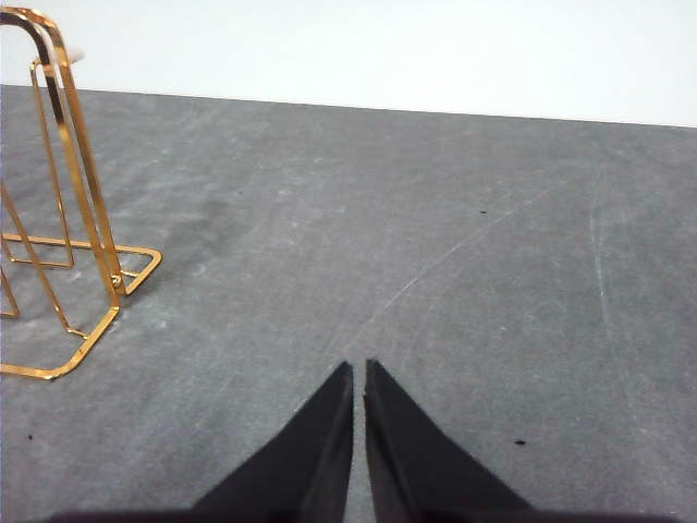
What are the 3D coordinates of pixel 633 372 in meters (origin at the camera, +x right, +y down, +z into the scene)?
(0.160, 0.065, 0.286)

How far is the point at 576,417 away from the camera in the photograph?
25.8 cm

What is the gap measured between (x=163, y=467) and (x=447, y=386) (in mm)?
149

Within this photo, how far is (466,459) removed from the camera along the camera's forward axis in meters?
0.078

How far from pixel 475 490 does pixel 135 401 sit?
23.5 centimetres

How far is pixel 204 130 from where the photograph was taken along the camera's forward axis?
0.597 metres

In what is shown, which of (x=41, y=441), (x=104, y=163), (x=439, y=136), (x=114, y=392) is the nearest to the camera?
(x=41, y=441)

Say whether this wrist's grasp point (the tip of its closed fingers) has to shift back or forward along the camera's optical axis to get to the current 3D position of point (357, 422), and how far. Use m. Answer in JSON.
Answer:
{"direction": "forward", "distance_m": 0.128}

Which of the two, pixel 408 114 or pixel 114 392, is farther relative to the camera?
pixel 408 114

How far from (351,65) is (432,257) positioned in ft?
1.322

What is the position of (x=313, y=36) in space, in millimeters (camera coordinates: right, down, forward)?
(-59, -301, 663)

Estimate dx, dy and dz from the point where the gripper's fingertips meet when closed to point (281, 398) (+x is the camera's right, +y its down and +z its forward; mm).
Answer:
(-42, 45, 141)

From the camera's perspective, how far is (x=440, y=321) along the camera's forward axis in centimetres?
31.9

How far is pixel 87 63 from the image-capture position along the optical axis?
71.3cm

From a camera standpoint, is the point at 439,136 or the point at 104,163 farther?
the point at 439,136

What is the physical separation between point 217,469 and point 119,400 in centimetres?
7.1

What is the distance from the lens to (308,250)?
38.5 centimetres

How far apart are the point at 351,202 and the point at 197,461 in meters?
0.277

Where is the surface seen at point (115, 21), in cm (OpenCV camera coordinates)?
(-33.2, -32.8, 67.8)

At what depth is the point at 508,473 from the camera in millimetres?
230

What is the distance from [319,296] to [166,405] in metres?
0.119

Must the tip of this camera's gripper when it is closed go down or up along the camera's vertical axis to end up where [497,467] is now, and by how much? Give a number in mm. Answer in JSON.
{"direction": "down", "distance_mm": 68}

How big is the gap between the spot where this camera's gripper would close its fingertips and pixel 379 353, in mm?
173

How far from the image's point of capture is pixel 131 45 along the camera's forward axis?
0.693 metres

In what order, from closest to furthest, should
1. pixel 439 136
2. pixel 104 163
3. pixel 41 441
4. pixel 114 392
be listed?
pixel 41 441 < pixel 114 392 < pixel 104 163 < pixel 439 136

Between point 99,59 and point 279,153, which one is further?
point 99,59

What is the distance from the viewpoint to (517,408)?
26.2cm
